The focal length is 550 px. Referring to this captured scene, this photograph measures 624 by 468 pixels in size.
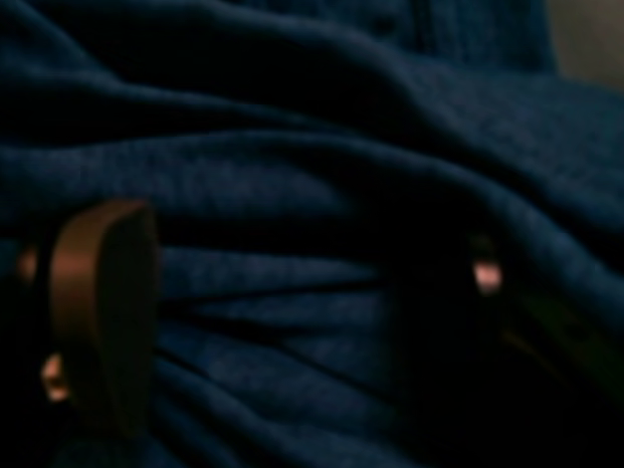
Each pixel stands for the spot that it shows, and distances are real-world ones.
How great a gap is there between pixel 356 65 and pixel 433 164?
0.073 feet

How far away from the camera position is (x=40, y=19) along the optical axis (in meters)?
0.105

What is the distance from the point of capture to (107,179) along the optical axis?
0.103 metres

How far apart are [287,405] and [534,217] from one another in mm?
55

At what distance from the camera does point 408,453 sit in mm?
101

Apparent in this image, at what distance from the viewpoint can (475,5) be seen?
0.123m

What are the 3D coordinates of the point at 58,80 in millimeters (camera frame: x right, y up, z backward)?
(-48, 29, -104)

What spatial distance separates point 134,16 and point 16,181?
38 millimetres

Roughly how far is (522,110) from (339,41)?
35 millimetres

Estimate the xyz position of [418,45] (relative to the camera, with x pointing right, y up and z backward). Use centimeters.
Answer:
(2.2, 4.0, -12.3)

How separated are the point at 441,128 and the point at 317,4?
45mm

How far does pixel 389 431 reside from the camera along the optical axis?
0.102 meters

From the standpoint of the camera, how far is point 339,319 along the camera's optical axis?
105 mm

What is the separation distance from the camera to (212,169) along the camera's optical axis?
102mm

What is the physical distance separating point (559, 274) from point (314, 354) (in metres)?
0.045

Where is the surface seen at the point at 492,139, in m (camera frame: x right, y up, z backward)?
(0.031, 0.016, -0.100)

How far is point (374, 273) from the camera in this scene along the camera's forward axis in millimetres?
105

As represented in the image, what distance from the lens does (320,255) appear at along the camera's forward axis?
0.347ft
